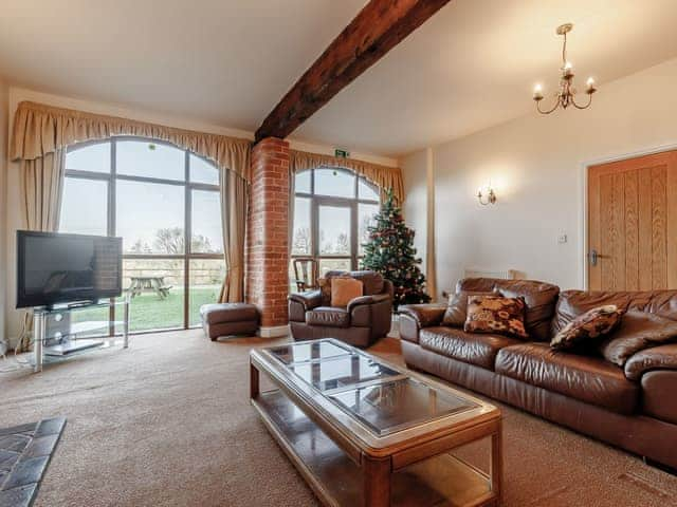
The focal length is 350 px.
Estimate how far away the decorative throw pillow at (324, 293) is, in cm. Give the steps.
Edges: (324, 277), (325, 305)
Physical size ≈ 35.6 cm
Apparent size = √((325 - 324)² + (305 - 277)²) = 28 px
Depth = focal length × physical size / apparent size = 350 × 35.6 / 28 = 445.0 cm
